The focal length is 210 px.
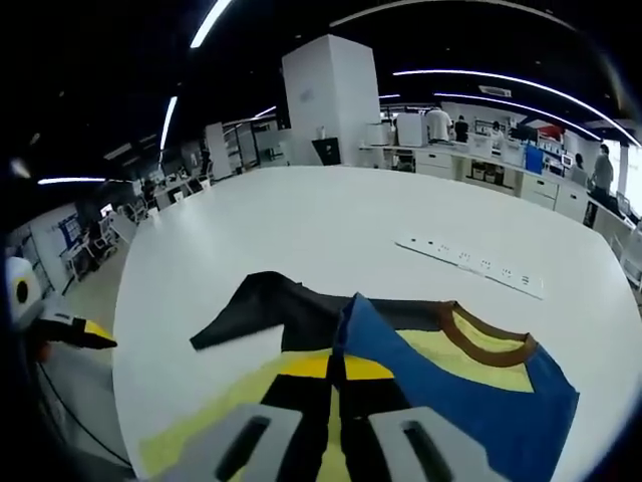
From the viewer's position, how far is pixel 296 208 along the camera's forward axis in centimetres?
62.8

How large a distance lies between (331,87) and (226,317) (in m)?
2.91

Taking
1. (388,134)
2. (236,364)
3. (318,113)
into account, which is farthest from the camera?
(318,113)

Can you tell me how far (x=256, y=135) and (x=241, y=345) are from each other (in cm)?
671.8

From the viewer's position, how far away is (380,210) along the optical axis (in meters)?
0.54

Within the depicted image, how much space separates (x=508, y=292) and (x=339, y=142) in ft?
8.85

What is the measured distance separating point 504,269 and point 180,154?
7.03 metres

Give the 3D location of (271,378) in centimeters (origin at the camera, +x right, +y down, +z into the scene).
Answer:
(-6.5, 13.1, 19.5)

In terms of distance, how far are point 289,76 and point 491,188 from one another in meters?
4.12

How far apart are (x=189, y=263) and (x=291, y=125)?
3199 millimetres

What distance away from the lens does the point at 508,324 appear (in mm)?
197

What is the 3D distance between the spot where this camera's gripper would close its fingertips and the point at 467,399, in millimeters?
138

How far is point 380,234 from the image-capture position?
43.1 centimetres

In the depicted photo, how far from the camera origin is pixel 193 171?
466.2 cm

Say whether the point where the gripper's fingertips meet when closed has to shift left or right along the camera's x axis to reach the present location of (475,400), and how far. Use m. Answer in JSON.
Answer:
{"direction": "right", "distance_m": 0.124}

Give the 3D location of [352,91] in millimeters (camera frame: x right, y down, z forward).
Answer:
(283, -2255, 2239)

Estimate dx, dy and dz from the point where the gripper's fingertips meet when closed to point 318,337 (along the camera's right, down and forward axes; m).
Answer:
(-0.027, 0.039, 0.103)

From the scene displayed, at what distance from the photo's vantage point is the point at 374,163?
2848 mm

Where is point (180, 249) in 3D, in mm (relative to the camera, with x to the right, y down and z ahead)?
(-456, -21, 516)

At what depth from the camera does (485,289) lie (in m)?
0.26

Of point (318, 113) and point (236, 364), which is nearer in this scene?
point (236, 364)

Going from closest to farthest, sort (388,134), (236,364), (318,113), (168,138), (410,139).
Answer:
1. (236,364)
2. (410,139)
3. (388,134)
4. (318,113)
5. (168,138)

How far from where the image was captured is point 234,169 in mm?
5593

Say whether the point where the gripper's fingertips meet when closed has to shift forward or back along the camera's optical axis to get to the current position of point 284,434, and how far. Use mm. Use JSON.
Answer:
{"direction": "back", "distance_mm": 84}

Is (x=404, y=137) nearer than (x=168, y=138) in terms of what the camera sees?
Yes

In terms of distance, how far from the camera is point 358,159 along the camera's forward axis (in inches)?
106.36

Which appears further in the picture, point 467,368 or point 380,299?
point 380,299
